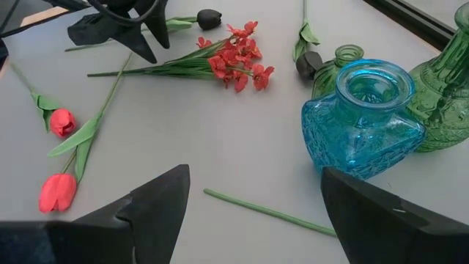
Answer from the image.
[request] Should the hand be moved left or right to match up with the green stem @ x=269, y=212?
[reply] Right!
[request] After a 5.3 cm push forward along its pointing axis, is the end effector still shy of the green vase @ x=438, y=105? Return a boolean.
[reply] true
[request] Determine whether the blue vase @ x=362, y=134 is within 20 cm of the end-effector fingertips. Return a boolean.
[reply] true
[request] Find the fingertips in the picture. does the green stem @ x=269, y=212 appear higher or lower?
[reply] Lower.
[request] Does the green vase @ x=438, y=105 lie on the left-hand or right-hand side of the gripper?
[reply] right
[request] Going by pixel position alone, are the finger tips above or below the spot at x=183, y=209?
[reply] Above.
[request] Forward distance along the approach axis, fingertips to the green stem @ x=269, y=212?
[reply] Approximately 4.1 in.
